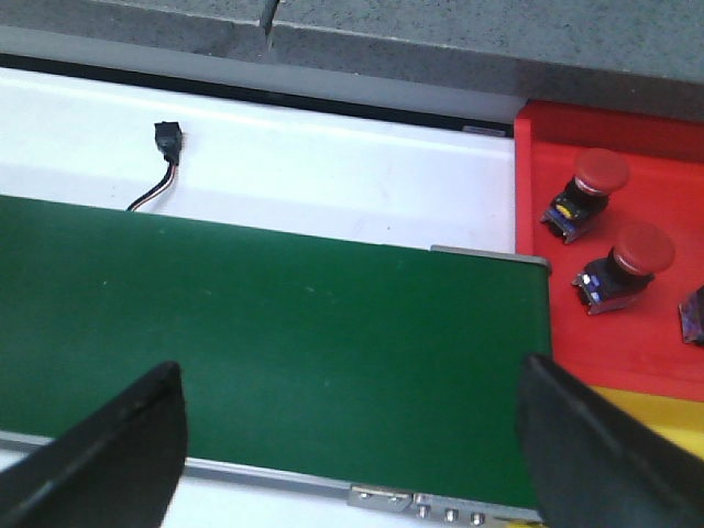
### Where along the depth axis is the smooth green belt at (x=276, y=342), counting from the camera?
About 12.6 inches

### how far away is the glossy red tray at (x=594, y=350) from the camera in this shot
About 15.4 inches

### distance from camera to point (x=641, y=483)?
About 2.8 inches

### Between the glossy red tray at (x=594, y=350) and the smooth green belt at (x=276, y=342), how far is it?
About 9.1 inches

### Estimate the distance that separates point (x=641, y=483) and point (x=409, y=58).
About 15.9 inches

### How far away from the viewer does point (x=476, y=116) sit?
About 19.3 inches

